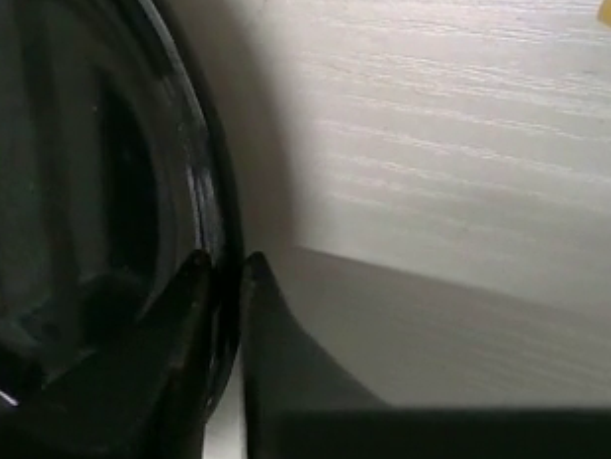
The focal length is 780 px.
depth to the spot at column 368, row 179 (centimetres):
13.8
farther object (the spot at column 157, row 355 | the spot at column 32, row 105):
spot at column 32, row 105
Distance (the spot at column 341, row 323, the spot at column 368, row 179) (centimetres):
3.1
